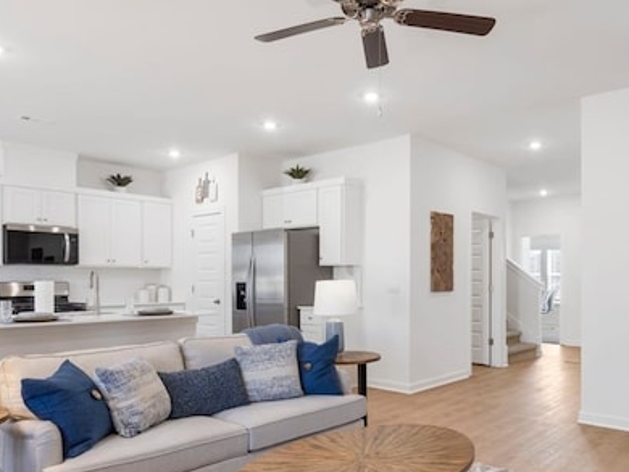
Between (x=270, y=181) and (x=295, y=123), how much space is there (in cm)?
165

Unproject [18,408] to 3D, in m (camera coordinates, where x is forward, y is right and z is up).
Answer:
(2.66, -1.45, -0.86)

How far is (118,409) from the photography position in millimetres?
2665

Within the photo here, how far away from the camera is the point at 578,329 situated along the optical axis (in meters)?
8.98

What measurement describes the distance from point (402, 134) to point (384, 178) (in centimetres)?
51

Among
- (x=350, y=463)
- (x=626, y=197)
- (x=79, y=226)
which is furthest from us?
(x=79, y=226)

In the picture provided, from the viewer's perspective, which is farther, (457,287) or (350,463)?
(457,287)

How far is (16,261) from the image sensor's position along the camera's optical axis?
6203mm

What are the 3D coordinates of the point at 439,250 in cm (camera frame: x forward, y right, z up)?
(599, 144, -18)

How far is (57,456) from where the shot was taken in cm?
233

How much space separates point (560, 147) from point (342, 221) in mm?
2761

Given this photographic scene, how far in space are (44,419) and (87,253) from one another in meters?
4.72

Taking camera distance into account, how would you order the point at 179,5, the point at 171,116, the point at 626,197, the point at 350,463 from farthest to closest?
the point at 171,116 > the point at 626,197 > the point at 179,5 > the point at 350,463

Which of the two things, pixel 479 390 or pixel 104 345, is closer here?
pixel 104 345

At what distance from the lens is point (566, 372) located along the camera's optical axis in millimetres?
6595

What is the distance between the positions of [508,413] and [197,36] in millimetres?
3962

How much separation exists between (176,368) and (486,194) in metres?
5.08

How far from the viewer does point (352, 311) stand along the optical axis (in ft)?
13.6

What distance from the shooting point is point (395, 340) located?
563cm

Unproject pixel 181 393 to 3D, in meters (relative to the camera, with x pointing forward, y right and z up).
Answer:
(3.01, -0.75, -0.91)

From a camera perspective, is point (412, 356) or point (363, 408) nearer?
point (363, 408)

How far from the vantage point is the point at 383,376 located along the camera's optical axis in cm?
571

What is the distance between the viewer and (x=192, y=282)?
23.9 ft
